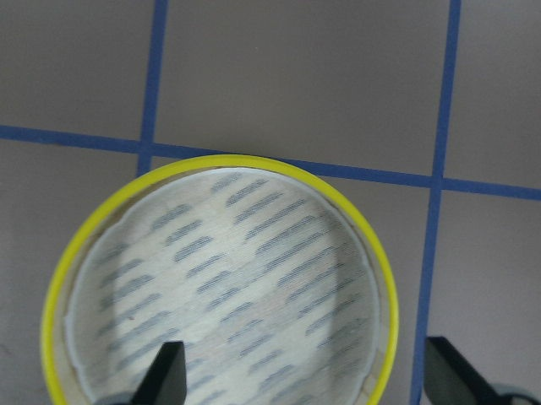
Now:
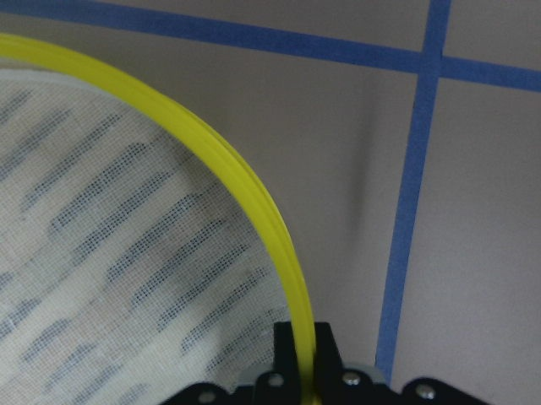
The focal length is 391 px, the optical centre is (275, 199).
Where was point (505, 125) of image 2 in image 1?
[481, 215]
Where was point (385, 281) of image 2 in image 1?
[417, 309]
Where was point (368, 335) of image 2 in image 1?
[409, 343]
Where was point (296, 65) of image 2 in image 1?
[363, 185]
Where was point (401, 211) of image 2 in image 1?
[424, 266]
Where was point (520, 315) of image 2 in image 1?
[500, 329]
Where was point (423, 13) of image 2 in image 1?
[431, 155]
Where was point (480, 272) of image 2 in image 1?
[473, 302]
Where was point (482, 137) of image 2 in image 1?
[468, 222]
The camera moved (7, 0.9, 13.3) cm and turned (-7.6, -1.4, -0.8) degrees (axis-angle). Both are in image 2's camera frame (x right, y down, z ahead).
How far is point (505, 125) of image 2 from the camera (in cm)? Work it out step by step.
Match in image 1: (481, 215)
Lens distortion: small
Corrected for the turn = (481, 215) rotated by (7.6, 1.4, 0.8) degrees = (494, 166)
Shift in y = 166 − 125 = 41 px
Pixels from centre = 166 − 199 = -33 px
Depth = (focal length × move down − pixels from centre × move ahead) ÷ shift = (391 × 0.9 − (-33) × 13.3) ÷ 41 = (351.9 − (-438.9)) ÷ 41 = 790.8 ÷ 41 = 19.3 cm
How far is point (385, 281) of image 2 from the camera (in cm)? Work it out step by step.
Match in image 1: (417, 309)
Lens distortion: small
Corrected for the turn = (417, 309) rotated by (7.6, 1.4, 0.8) degrees = (423, 257)
Shift in x = 423 − 385 = 38 px
Pixels from centre = 423 − 275 = 148 px
Depth = (focal length × move right − pixels from centre × move ahead) ÷ shift = (391 × 7 − 148 × 13.3) ÷ 38 = (2737 − 1968.4) ÷ 38 = 768.6 ÷ 38 = 20.2 cm
